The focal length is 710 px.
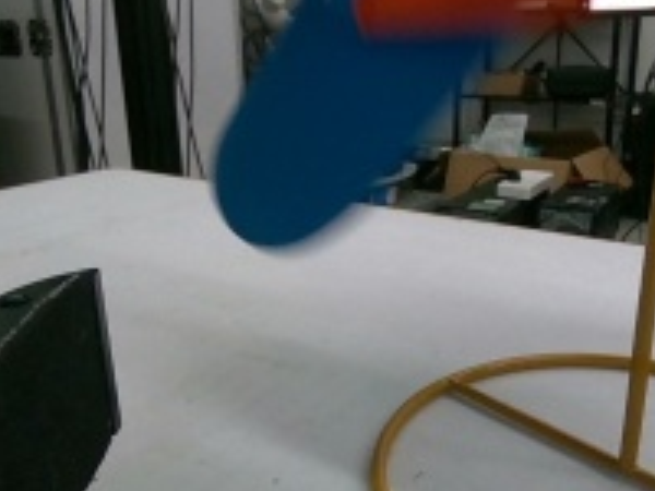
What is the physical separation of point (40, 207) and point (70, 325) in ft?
1.740

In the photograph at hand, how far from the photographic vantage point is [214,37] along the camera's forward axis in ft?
7.409

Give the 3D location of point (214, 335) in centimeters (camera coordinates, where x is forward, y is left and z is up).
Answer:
(33.0, 5.1, -4.2)

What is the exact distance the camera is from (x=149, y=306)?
36.9cm

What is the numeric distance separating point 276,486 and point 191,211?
1.192ft

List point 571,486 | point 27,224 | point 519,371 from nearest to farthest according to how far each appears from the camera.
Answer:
point 571,486 < point 519,371 < point 27,224

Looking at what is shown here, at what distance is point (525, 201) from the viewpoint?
66.33 inches

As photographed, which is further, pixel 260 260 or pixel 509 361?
pixel 260 260

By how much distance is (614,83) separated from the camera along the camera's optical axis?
2800 millimetres

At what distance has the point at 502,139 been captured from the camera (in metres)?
2.688

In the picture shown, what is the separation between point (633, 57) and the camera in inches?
115.06

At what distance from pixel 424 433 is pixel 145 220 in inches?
13.57

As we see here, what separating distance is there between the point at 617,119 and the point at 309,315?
2.813 metres

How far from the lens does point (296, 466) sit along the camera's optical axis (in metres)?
0.227

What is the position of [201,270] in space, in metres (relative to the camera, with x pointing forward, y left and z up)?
(0.420, 0.072, -0.015)

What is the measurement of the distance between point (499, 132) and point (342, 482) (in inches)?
103.02

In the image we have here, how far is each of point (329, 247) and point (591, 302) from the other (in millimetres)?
172

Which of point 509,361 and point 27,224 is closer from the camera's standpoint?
point 509,361

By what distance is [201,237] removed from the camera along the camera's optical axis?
48.4 centimetres

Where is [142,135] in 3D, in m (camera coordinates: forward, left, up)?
(1.192, 0.300, 0.179)

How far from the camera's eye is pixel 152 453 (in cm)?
24.0

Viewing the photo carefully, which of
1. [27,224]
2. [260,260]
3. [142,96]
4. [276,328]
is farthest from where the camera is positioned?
[142,96]

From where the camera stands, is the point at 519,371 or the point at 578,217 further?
the point at 578,217
